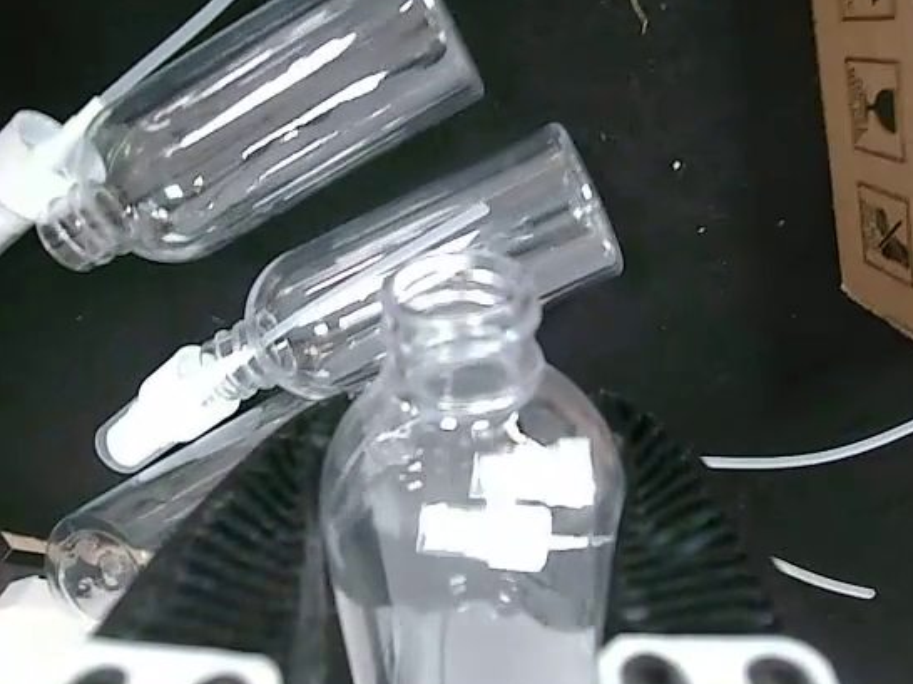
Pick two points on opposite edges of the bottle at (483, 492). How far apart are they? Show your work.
Physical span ≈ 4.4 cm
Edges: (321, 492), (622, 492)
Span in pixels = 622 - 321 = 301 px
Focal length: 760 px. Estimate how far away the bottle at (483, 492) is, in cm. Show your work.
Depth = focal length × physical span / span in pixels = 760 × 4.4 / 301 = 11.1 cm
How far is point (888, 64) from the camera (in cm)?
17.2
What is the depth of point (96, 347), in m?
0.22
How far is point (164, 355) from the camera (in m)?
0.23
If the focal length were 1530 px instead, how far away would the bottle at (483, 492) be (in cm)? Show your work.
Depth = focal length × physical span / span in pixels = 1530 × 4.4 / 301 = 22.4 cm
